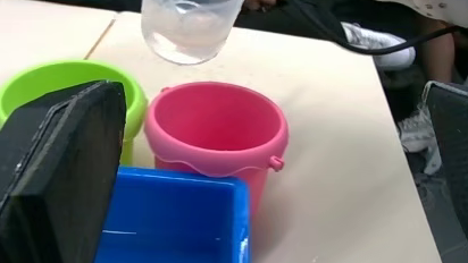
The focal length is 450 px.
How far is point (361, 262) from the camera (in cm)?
36.4
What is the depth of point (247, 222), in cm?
27.2
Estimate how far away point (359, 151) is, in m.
0.49
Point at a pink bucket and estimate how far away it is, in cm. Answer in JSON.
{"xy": [214, 129], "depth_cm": 38.9}
